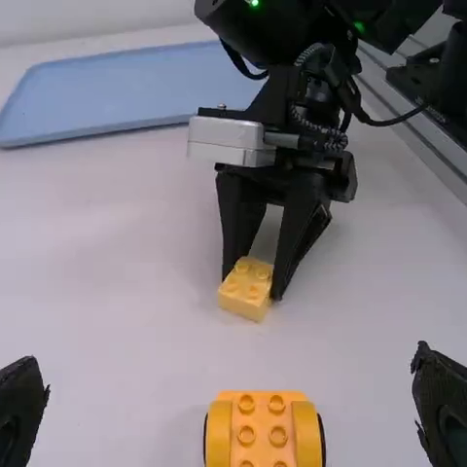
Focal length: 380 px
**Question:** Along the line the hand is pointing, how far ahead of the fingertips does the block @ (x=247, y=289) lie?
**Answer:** 5.8 in

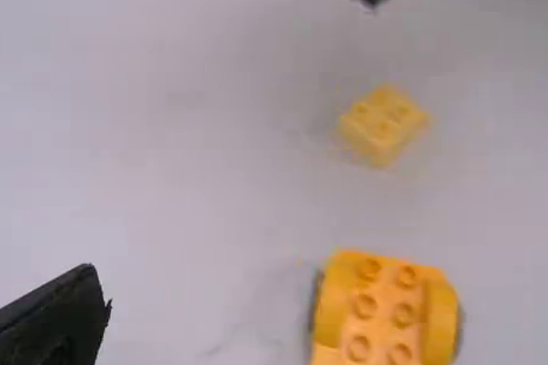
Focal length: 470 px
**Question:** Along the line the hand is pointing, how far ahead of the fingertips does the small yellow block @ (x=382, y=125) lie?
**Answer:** 6.3 in

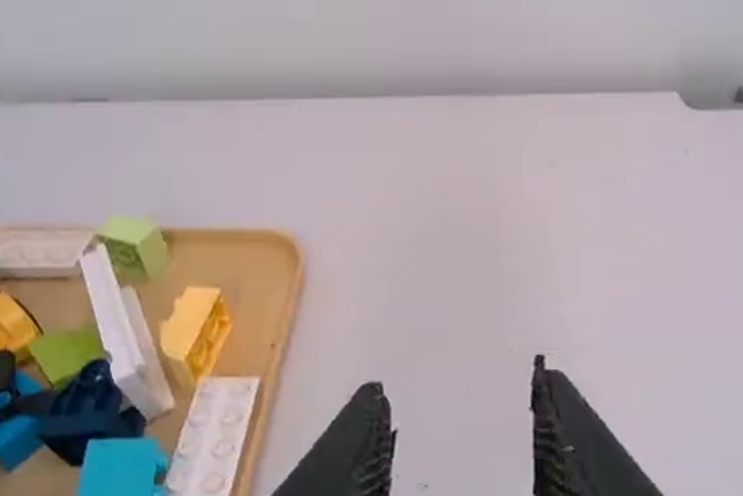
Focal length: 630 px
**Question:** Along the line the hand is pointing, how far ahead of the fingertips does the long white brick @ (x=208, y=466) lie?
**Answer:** 5.2 in

